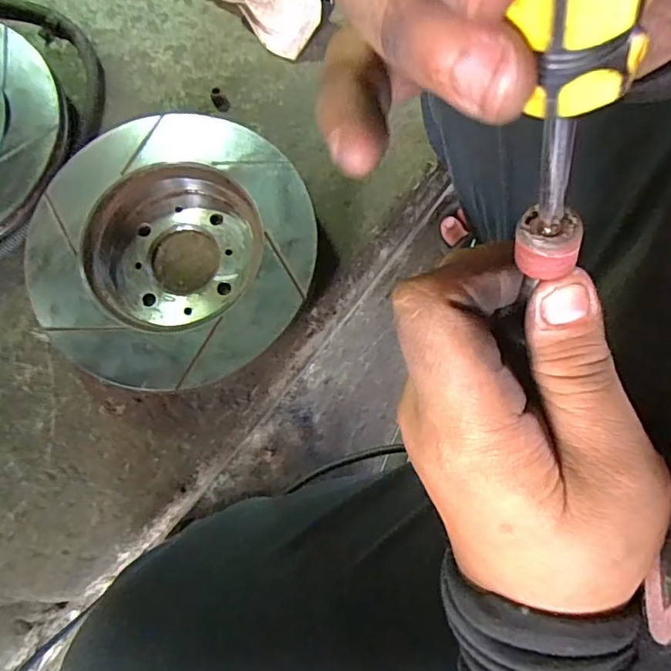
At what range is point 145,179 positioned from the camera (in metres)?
0.494

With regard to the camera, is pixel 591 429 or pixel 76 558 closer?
pixel 591 429

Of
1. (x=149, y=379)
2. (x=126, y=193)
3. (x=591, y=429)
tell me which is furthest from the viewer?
(x=126, y=193)

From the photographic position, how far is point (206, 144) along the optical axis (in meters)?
0.492

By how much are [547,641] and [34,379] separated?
480mm

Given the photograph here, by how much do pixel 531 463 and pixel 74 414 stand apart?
454mm

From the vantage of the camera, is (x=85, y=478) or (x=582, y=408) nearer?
(x=582, y=408)

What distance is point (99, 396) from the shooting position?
487 mm

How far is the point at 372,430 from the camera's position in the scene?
707mm

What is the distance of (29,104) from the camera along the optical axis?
500mm

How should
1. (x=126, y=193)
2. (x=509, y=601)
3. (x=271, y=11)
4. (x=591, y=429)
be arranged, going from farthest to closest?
(x=271, y=11) > (x=126, y=193) > (x=509, y=601) > (x=591, y=429)

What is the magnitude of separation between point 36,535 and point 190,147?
0.365 meters

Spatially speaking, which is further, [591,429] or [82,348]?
[82,348]

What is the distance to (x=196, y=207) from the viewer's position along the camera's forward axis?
1.707ft

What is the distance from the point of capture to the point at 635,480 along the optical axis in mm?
129

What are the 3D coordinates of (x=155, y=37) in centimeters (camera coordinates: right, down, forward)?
(-19.4, -32.2, 58.0)

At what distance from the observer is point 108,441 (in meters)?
0.476

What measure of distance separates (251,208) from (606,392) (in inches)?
16.06

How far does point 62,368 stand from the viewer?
0.493m

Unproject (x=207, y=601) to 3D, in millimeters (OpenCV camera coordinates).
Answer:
(-55, 114, 231)

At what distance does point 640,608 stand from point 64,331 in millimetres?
446

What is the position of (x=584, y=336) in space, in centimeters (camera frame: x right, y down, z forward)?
(6.3, 0.0, 13.5)

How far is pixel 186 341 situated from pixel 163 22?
377mm
